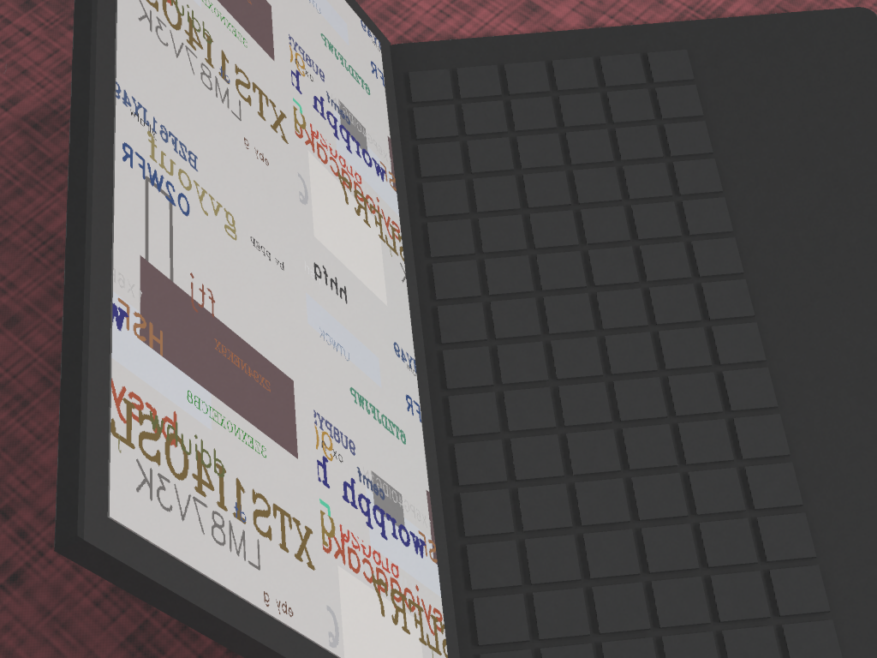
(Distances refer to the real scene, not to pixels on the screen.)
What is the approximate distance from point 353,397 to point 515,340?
0.298ft

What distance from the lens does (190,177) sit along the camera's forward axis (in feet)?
1.510

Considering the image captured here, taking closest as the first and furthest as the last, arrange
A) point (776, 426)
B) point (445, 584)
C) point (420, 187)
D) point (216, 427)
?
1. point (216, 427)
2. point (445, 584)
3. point (776, 426)
4. point (420, 187)

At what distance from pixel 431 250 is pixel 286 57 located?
91 mm

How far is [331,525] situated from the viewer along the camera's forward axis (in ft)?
1.519

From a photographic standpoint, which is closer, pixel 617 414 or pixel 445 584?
pixel 445 584

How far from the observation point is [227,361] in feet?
1.449

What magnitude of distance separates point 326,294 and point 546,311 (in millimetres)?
100

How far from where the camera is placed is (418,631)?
490mm

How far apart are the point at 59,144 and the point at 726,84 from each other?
263mm

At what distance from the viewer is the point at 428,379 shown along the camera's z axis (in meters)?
0.571

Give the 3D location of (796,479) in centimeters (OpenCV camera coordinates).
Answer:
(11.8, 5.0, 54.7)

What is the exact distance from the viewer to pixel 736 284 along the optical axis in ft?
1.939

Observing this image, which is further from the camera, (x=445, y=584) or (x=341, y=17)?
(x=341, y=17)

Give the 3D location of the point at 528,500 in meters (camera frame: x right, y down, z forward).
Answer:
(0.030, 0.056, 0.542)

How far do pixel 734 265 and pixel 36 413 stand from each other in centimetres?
25.3

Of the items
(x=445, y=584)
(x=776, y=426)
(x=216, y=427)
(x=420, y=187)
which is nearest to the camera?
(x=216, y=427)

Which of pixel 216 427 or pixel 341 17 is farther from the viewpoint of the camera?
pixel 341 17

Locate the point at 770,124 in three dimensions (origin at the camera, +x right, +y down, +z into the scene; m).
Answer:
(0.128, -0.078, 0.635)

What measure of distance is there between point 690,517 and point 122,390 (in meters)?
0.222

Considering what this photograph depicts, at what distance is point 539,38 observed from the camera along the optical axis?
663 millimetres

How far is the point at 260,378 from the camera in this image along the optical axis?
0.456 meters

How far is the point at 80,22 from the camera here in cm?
44.6
